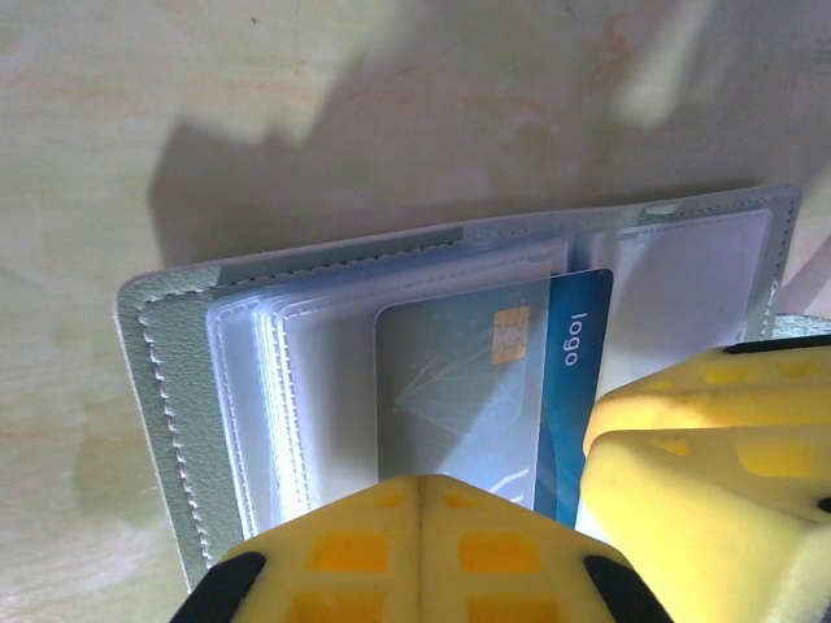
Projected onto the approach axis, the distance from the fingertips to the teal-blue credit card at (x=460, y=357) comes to 7mm.
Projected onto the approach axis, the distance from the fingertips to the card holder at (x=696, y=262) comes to 44mm.
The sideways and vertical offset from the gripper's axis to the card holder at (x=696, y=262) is 65mm right and 24mm up.
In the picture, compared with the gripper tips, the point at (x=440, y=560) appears lower.
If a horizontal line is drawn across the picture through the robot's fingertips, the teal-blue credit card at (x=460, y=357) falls above it.
